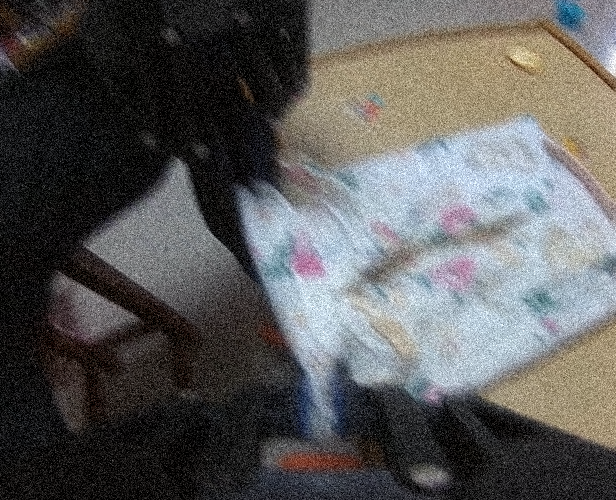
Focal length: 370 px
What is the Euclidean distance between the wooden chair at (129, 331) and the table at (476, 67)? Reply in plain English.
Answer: The wooden chair at (129, 331) and the table at (476, 67) sit about 709 mm from each other.
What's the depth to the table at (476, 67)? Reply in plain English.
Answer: From where the picture was taken, the table at (476, 67) is about 316 mm away.
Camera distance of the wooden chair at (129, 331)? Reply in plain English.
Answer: The estimated depth of the wooden chair at (129, 331) from the camera is 657 mm.
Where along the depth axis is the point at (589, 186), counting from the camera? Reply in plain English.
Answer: In this image, the depth of the point at (589, 186) is roughly 220 mm.
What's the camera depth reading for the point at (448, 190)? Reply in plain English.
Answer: The distance between the lens and the point at (448, 190) is 230 mm.
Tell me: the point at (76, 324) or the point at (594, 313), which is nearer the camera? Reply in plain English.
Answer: Of the point at (76, 324) and the point at (594, 313), the shallower in depth is the point at (594, 313).
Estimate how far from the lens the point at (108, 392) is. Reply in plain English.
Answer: In camera coordinates, the point at (108, 392) has a depth of 714 mm.
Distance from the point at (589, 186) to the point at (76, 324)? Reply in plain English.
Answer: The 3D distance between the point at (76, 324) and the point at (589, 186) comes to 1066 mm.
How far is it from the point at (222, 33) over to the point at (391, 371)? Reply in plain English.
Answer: A string stretched from the point at (222, 33) to the point at (391, 371) would measure 189 mm.
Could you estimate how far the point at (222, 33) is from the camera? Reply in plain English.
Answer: Looking through the camera, the point at (222, 33) is about 168 mm away.
